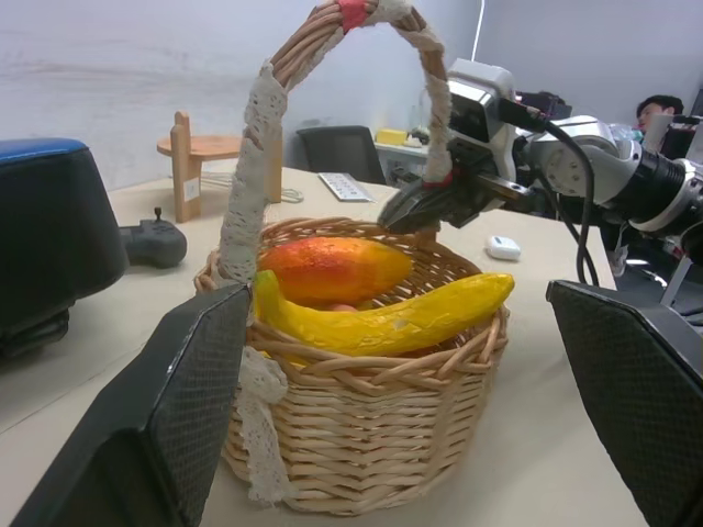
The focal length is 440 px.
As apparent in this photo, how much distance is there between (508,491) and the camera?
26.2cm

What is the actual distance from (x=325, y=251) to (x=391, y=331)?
92 millimetres

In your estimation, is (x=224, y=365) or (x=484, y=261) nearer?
(x=224, y=365)

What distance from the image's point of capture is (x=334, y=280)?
307 mm

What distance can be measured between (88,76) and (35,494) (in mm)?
866

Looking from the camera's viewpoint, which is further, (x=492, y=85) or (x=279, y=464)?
(x=492, y=85)

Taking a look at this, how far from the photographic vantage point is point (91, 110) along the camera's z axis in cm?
74.7

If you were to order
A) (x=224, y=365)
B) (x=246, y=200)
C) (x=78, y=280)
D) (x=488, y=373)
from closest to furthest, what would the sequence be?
(x=224, y=365), (x=246, y=200), (x=488, y=373), (x=78, y=280)

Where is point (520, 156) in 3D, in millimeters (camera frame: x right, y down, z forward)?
(143, -91, 355)

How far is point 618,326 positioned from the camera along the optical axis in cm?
7.4

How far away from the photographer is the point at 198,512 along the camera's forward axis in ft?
0.224

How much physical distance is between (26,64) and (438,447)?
784 mm

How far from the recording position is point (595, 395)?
0.268ft

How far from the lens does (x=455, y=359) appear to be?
0.215m

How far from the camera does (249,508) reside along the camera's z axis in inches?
9.23

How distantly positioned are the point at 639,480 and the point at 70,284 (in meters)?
0.351

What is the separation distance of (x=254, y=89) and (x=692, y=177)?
1.203ft

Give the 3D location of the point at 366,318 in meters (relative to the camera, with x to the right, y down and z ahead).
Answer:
(0.010, 0.030, 0.243)

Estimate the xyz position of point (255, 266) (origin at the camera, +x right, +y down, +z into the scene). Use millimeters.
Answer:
(-39, 0, 185)

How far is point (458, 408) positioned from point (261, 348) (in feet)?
0.375

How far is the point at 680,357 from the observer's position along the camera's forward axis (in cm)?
6.1

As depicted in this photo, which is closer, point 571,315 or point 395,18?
point 571,315

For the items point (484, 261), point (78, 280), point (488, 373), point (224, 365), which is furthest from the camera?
point (484, 261)
